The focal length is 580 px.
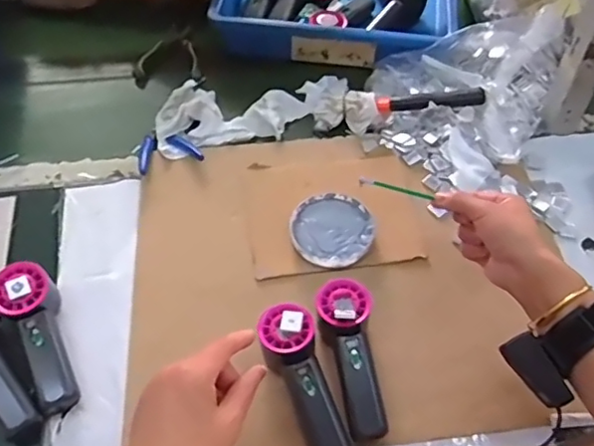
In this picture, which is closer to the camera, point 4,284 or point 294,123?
point 4,284

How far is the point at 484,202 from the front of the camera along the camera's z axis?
1.919 feet

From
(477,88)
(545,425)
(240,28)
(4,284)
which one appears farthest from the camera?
(240,28)

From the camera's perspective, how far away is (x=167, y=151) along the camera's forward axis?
79.2cm

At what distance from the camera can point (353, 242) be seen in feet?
2.292

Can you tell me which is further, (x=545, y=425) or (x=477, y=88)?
(x=477, y=88)

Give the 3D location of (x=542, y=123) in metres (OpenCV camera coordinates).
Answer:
(0.348, -0.140, 0.808)

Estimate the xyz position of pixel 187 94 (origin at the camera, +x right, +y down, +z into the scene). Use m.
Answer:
(-0.159, -0.188, 0.862)

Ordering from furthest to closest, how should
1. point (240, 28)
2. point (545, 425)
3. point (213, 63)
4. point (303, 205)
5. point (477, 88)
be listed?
point (213, 63)
point (240, 28)
point (477, 88)
point (303, 205)
point (545, 425)

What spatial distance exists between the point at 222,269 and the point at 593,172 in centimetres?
51.9

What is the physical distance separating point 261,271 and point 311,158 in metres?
0.182

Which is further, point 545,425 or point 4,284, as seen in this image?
point 4,284

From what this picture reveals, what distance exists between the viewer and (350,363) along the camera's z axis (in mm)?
581

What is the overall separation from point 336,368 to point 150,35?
2.260 ft

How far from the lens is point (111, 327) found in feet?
2.129

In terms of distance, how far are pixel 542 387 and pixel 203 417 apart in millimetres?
304

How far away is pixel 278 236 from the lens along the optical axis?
71.3 centimetres

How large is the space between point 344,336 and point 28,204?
17.22 inches

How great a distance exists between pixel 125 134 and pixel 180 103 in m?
0.144

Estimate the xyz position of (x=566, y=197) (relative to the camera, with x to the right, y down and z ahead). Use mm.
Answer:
(354, -33, 746)

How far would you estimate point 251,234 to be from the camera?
714 mm

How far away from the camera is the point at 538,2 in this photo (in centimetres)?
82.9

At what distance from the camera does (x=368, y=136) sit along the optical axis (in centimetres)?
81.3
